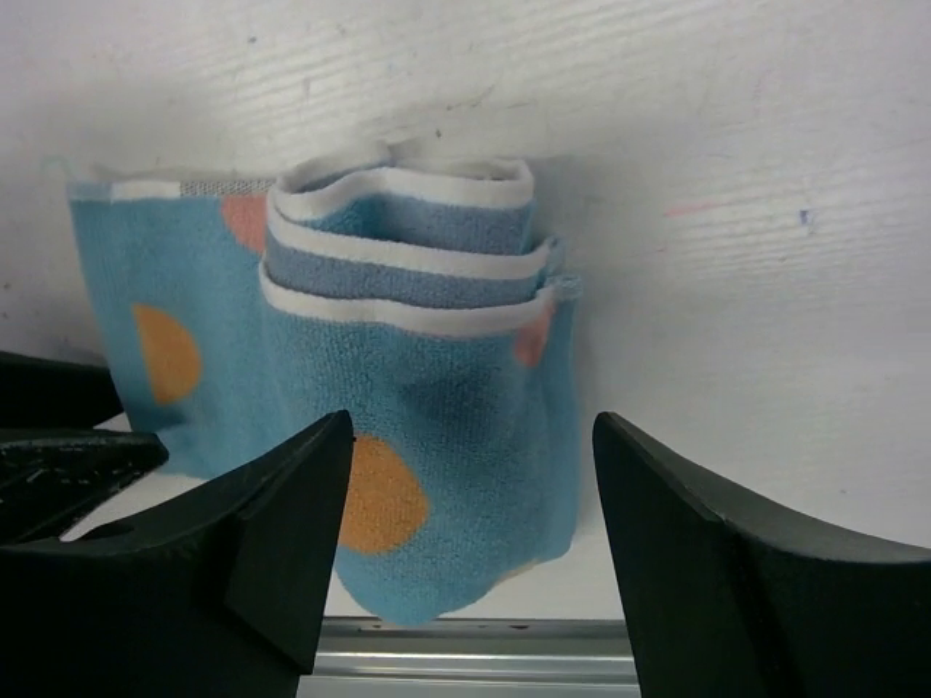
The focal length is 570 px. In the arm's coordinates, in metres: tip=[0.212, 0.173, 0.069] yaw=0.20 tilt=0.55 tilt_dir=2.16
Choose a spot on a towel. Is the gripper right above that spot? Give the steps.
Towel: pixel (386, 290)
Where the gripper would land: (486, 398)
Offset right in the image ≈ -0.027 m
Offset up in the image ≈ 0.031 m
Image right, in the arm's axes = (cos(yaw), sin(yaw)) = (cos(0.20), sin(0.20)) = (0.980, 0.199)
Image up, in the arm's axes = (-sin(yaw), cos(yaw)) = (-0.199, 0.980)
Move = offset right × image right + offset up × image up = -0.027 × (0.980, 0.199) + 0.031 × (-0.199, 0.980) = (-0.033, 0.025) m
New position = tip + move = (0.212, 0.173) + (-0.033, 0.025) = (0.179, 0.198) m
Length of the move = √((-0.033)² + 0.025²) = 0.041 m
Lined up (within 0.02 m)? 0.041 ≥ 0.02, so no
